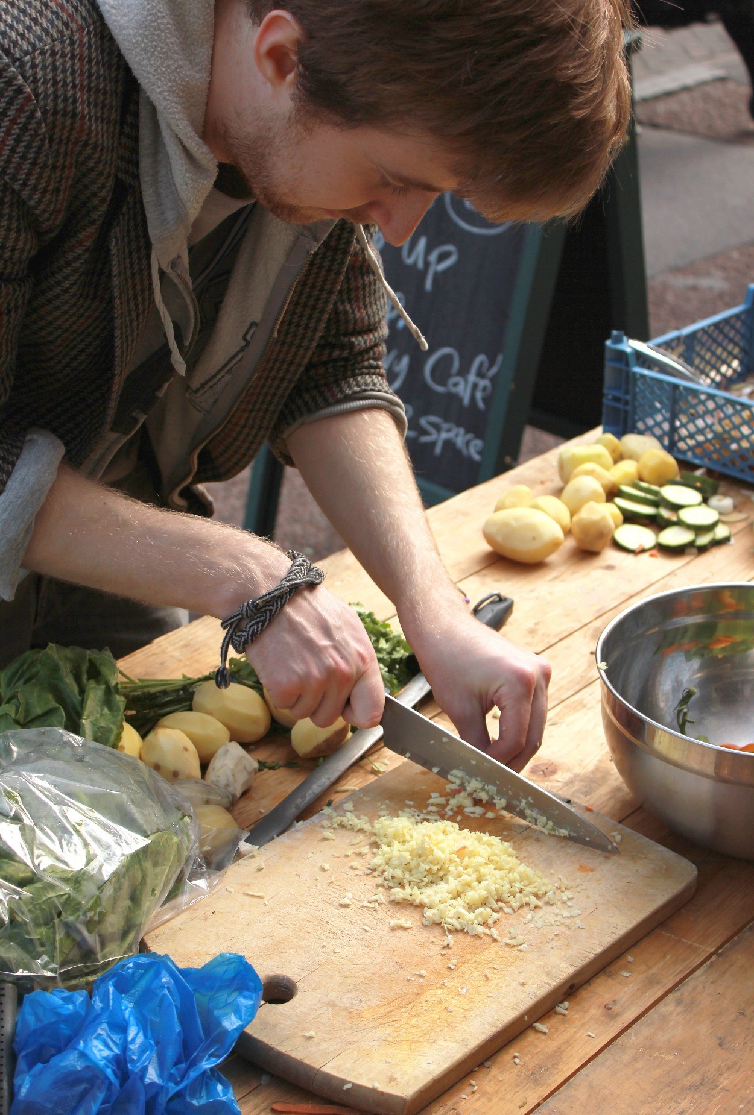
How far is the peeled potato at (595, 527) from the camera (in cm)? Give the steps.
Edge pixels: (592, 501), (593, 552)
Real size: about 10.5 cm
Size in pixels = sqrt((593 - 592)^2 + (552 - 501)^2) = 51 px
Focal length: about 1070 px
Depth = focal length * real size / size in pixels = 1070 * 10.5 / 51 = 220.3 cm
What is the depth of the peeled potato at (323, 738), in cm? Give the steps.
Edge pixels: (290, 733), (349, 733)
Real size: about 9.0 cm
Size in pixels = 349 - 290 = 59 px
Depth = focal length * real size / size in pixels = 1070 * 9.0 / 59 = 163.2 cm
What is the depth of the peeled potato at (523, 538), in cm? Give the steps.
Edge pixels: (483, 535), (564, 535)
Real size: about 16.3 cm
Size in pixels = 564 - 483 = 81 px
Depth = focal length * real size / size in pixels = 1070 * 16.3 / 81 = 215.3 cm
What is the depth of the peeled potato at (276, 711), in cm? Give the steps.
Edge pixels: (262, 691), (295, 723)
Real size: about 7.3 cm
Size in pixels = sqrt((295 - 262)^2 + (723 - 691)^2) = 46 px
Depth = focal length * real size / size in pixels = 1070 * 7.3 / 46 = 169.8 cm
